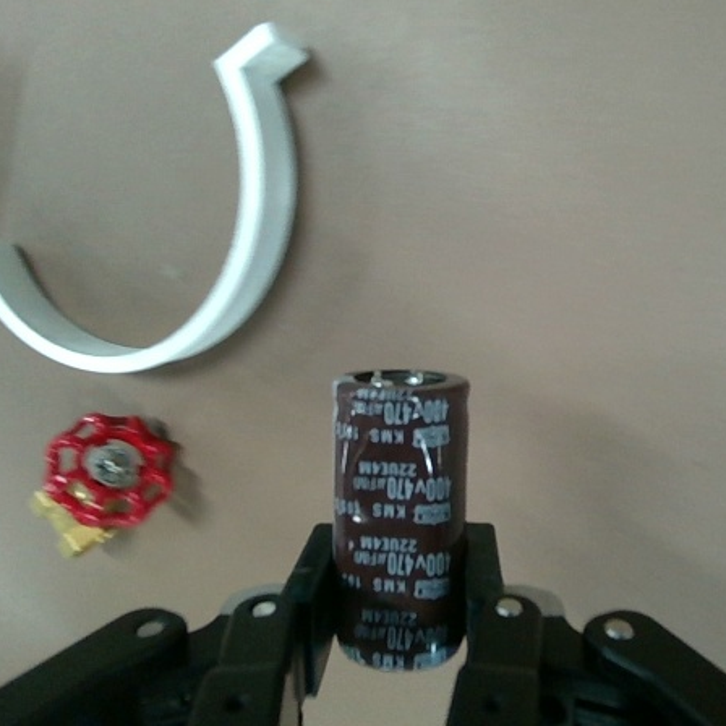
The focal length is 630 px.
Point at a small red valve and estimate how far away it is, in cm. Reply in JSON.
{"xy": [109, 470], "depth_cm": 26.2}
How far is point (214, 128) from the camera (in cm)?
26.1
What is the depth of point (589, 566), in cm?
24.4
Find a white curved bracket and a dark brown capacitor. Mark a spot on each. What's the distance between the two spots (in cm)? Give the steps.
White curved bracket: pixel (250, 224), depth ~ 23.5 cm
Dark brown capacitor: pixel (399, 508), depth ~ 12.7 cm
Gap across the image ~ 10.0 cm
Depth gap = 23.5 - 12.7 = 10.8 cm
Distance = sqrt(gap across the image**2 + depth gap**2) = sqrt(10.0**2 + 10.8**2) = 14.7 cm
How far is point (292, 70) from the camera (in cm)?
24.7
